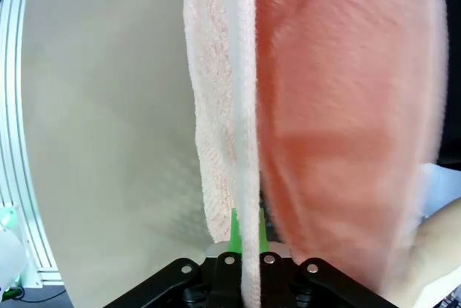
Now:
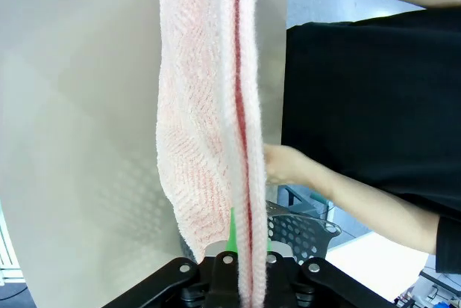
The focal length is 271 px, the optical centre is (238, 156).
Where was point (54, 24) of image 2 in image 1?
[87, 18]
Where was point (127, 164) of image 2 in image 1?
[173, 161]
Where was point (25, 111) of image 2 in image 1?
[61, 108]
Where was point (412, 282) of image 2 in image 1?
[459, 282]
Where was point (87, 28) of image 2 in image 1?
[124, 21]
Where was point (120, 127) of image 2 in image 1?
[164, 123]
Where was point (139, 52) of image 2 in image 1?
[181, 44]
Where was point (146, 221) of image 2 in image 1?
[193, 222]
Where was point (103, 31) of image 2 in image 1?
[141, 23]
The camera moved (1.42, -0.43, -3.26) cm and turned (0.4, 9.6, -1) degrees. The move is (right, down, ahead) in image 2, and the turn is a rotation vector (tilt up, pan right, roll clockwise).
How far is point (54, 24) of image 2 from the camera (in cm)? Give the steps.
Match in image 1: (87, 18)
Lens distortion: too large to triangulate
Estimated depth ≈ 34.5 cm
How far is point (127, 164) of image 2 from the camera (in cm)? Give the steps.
Match in image 1: (173, 161)
Lens distortion: too large to triangulate
Estimated depth ≈ 46.3 cm
